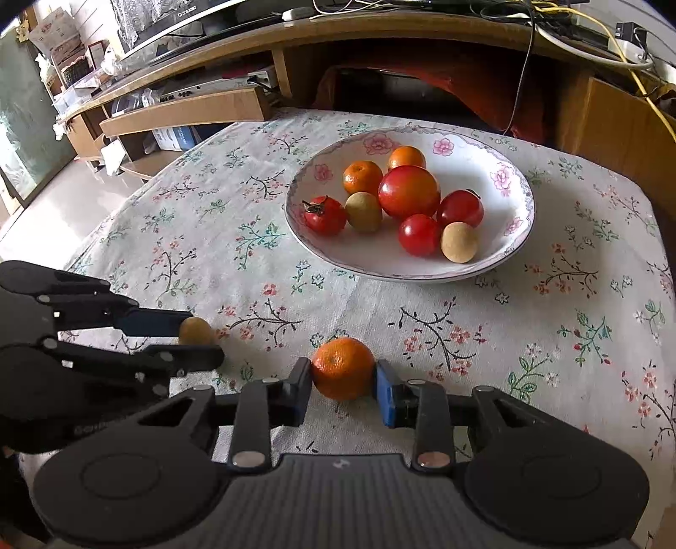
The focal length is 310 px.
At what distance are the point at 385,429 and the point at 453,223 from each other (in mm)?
125

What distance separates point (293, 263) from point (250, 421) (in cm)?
16.8

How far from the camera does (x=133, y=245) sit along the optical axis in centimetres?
26.8

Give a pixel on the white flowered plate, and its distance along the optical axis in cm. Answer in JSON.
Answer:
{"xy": [402, 277], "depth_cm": 16.3}

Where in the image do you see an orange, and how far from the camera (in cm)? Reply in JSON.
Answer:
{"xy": [343, 367], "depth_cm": 13.6}

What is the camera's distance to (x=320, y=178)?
251mm

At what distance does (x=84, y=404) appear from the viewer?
0.082 meters

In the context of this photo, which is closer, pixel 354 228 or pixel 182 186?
pixel 354 228

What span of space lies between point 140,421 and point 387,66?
1.574ft

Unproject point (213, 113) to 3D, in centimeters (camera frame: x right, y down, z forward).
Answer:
(-21.1, -30.0, 43.2)

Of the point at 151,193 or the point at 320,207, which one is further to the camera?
the point at 151,193

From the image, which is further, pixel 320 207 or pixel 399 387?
pixel 320 207

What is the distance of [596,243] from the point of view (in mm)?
188

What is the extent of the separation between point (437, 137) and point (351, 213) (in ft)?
0.420

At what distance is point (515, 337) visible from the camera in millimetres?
166

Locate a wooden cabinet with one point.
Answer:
[380, 38]

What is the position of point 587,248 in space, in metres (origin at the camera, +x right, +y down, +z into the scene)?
(0.192, -0.035, 0.188)

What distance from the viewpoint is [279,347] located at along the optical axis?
0.191 metres

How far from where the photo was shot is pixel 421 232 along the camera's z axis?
18.8cm

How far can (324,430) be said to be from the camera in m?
0.156
